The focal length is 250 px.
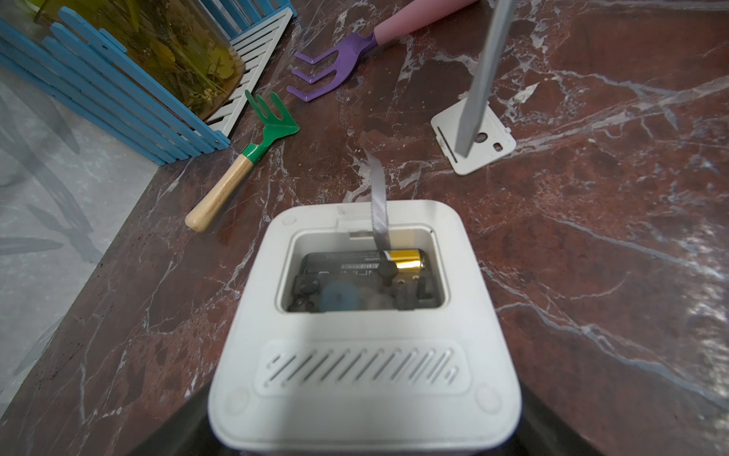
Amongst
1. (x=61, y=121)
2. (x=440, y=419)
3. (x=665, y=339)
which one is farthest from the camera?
(x=61, y=121)

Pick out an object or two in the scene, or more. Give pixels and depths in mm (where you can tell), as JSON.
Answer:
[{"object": "battery", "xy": [355, 260]}, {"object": "alarm", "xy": [355, 414], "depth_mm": 62}]

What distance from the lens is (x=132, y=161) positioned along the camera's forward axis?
1.481ft

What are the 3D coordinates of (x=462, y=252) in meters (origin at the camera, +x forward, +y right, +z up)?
(0.094, 0.036, -0.009)

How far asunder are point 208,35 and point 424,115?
14.30 inches

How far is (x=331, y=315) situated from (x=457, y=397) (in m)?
0.039

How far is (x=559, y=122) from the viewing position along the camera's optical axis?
0.490ft

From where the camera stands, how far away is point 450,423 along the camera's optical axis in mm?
60

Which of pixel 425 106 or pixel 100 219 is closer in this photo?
pixel 425 106

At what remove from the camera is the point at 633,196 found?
0.117 m

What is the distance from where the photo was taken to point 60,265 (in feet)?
1.265

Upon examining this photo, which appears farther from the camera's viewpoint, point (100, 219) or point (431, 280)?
point (100, 219)

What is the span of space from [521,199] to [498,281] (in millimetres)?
45

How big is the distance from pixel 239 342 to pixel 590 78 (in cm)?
22.0

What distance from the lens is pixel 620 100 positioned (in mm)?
139

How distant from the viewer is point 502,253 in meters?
0.133

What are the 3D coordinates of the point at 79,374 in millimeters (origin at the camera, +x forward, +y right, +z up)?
(277, -308, -151)

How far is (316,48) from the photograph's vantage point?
362mm
